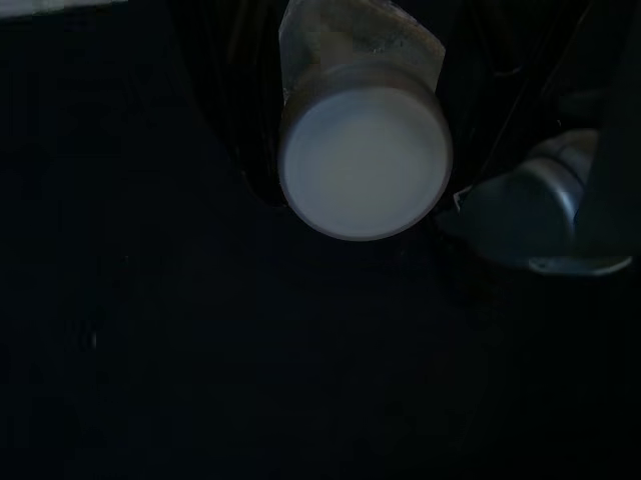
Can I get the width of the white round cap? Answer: 3.4 centimetres
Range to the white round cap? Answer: 7.9 centimetres
